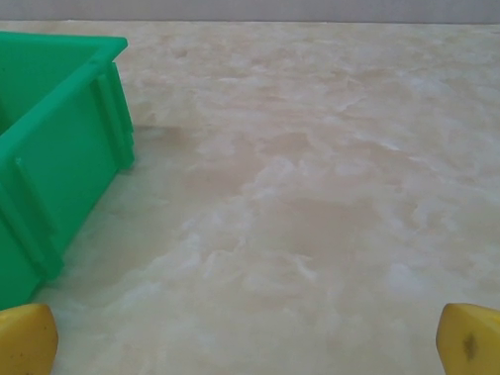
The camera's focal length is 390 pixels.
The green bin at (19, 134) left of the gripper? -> Yes
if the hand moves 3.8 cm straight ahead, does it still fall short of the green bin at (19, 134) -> Yes
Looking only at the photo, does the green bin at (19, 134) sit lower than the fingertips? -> No
